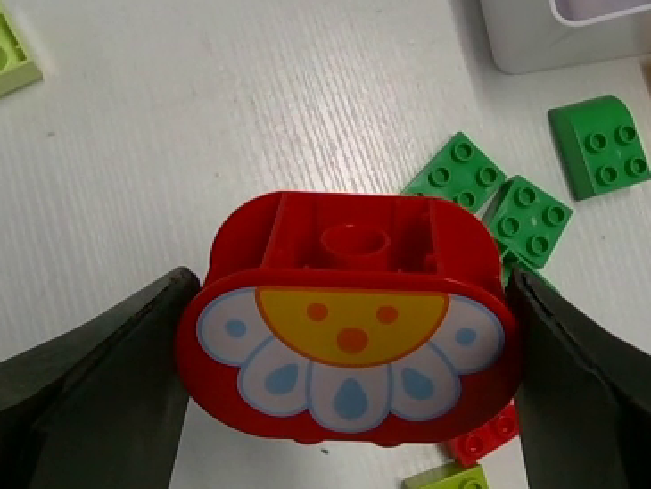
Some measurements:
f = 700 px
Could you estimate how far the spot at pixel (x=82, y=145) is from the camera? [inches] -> roughly 12.2 inches
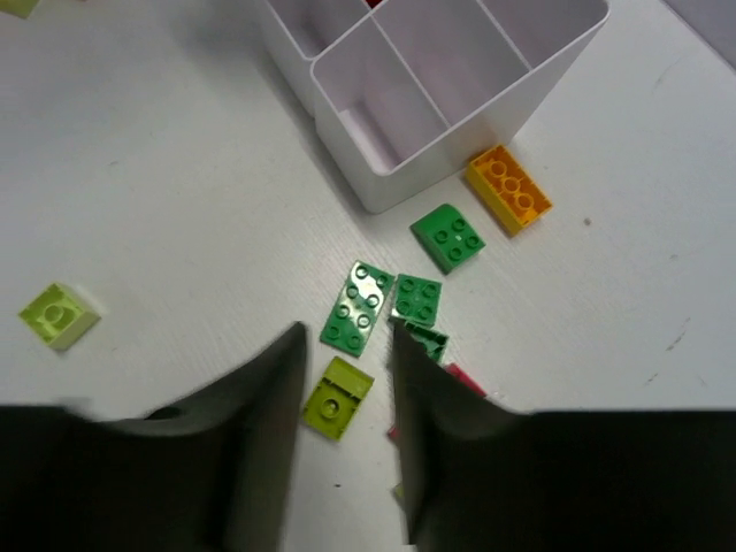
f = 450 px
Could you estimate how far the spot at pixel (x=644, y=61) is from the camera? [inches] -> roughly 15.9 inches
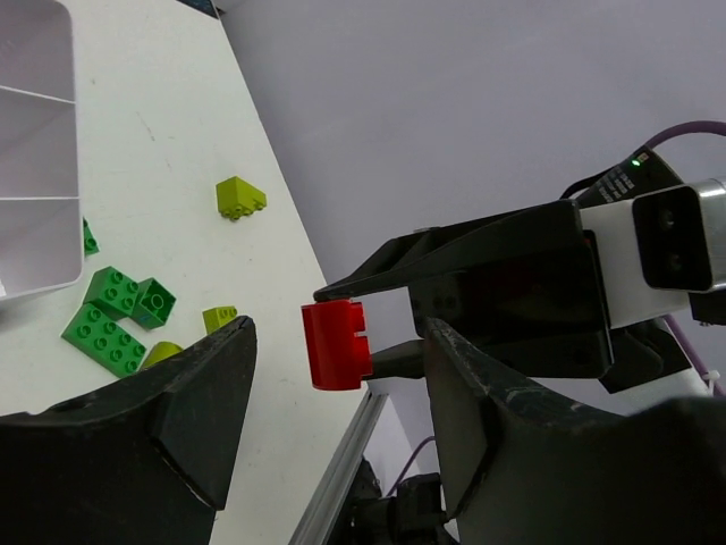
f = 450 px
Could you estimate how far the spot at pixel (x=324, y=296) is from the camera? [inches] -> roughly 7.9 inches
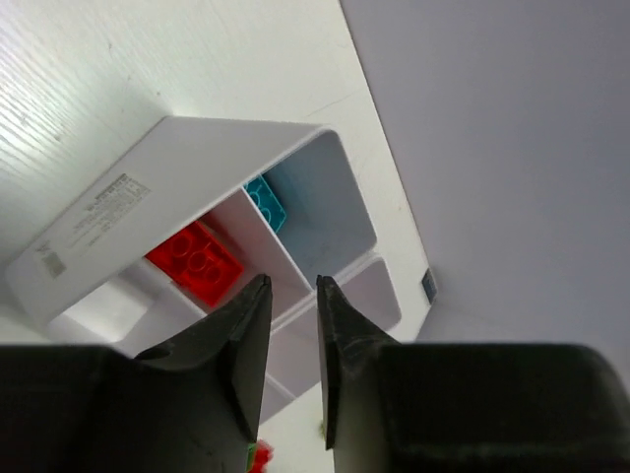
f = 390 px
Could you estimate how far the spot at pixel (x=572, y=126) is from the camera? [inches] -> roughly 13.3 inches
